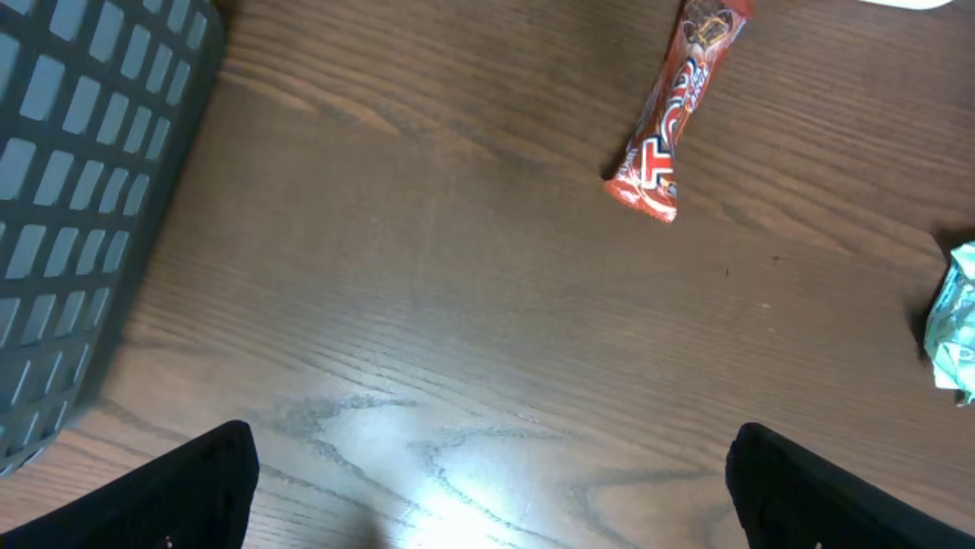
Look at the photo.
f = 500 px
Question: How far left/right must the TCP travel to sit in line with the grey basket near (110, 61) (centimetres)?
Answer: Left: 18.5 centimetres.

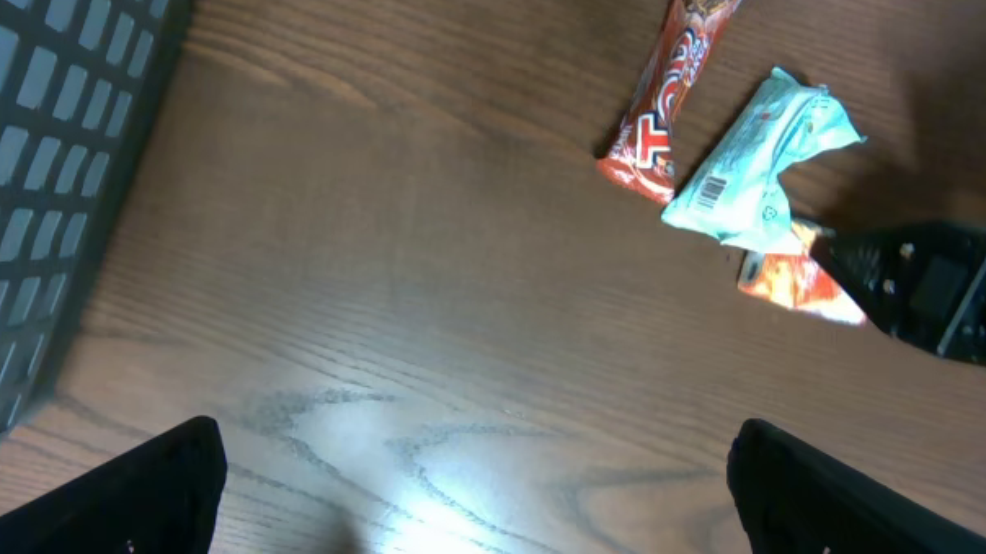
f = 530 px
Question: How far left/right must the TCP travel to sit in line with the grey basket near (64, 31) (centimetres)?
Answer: Left: 18.5 centimetres.

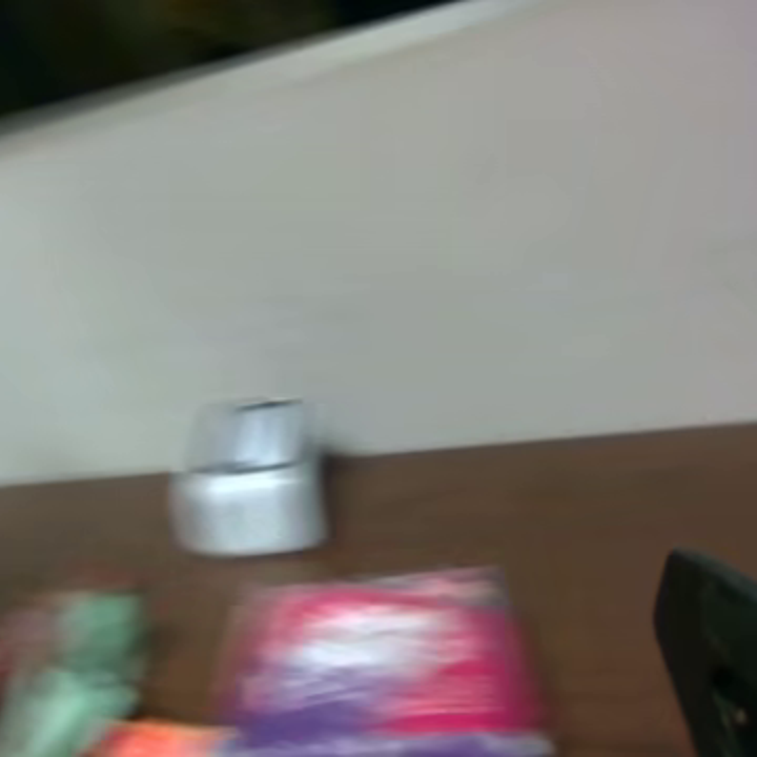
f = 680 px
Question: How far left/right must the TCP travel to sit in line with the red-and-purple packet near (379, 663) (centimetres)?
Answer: Right: 3.6 centimetres.

